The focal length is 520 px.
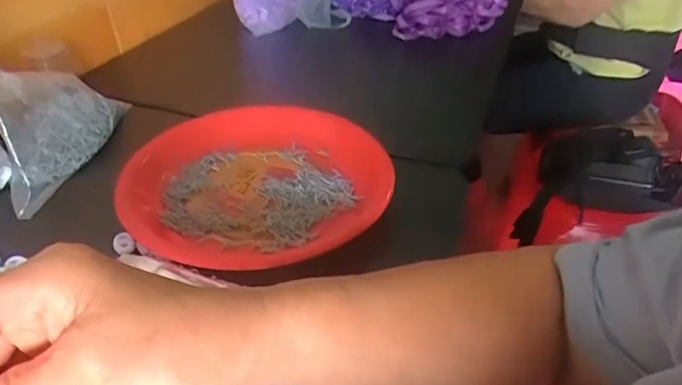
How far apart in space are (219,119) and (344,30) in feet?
1.081

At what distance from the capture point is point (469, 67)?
31.15 inches

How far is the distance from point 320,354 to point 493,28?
0.678m

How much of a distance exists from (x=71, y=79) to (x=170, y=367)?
41.9 cm

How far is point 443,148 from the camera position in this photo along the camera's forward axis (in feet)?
3.751

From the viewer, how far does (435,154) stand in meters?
1.166

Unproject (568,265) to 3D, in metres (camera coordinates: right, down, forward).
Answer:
(0.146, 0.047, 0.331)

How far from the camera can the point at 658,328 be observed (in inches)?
10.06

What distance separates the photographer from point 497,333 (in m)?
0.301

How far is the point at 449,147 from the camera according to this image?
3.734 ft

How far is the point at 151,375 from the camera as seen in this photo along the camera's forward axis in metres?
0.195

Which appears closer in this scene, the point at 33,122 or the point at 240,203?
the point at 240,203

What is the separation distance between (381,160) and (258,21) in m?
0.394

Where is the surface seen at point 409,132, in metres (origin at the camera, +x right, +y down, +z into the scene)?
(0.143, -0.124, 1.081)

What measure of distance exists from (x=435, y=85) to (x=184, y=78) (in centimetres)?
42.5

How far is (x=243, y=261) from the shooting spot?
37.8cm

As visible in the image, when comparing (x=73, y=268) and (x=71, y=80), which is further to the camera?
(x=71, y=80)

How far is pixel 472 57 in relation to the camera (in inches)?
29.66

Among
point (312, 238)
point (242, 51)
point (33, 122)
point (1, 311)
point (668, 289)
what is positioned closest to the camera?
point (1, 311)

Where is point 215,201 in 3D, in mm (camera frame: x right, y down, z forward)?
(-108, 7, 449)

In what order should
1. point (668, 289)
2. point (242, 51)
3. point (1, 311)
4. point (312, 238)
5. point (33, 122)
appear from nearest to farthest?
point (1, 311)
point (668, 289)
point (312, 238)
point (33, 122)
point (242, 51)

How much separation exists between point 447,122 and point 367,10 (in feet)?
1.110

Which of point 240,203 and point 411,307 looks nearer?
point 411,307
